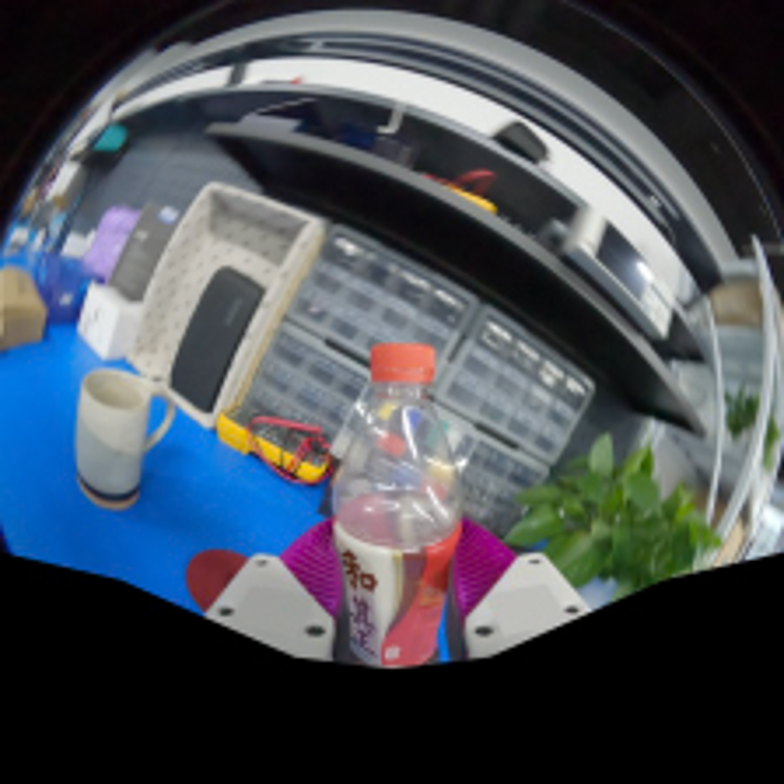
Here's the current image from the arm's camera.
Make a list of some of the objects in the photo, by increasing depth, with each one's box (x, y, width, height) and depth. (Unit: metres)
1. red round object: [186, 550, 62, 62]; 0.184 m
2. black speaker: [172, 266, 94, 147]; 0.385 m
3. yellow multimeter: [217, 410, 115, 73]; 0.407 m
4. beige storage basket: [130, 182, 196, 245]; 0.447 m

